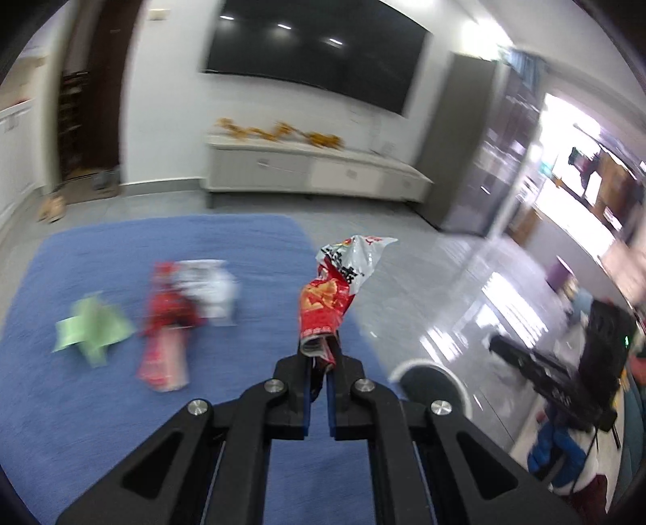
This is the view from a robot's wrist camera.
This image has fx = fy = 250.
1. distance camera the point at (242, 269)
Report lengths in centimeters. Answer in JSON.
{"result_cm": 37.0}
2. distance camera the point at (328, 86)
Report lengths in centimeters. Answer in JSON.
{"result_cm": 131.5}
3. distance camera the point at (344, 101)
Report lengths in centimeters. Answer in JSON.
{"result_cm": 149.3}
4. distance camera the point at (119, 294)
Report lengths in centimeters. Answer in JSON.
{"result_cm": 26.6}
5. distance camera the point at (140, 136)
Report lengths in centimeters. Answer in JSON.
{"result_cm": 107.6}
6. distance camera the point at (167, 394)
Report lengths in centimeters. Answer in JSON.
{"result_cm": 20.0}
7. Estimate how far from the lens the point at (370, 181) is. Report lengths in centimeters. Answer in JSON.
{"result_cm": 175.3}
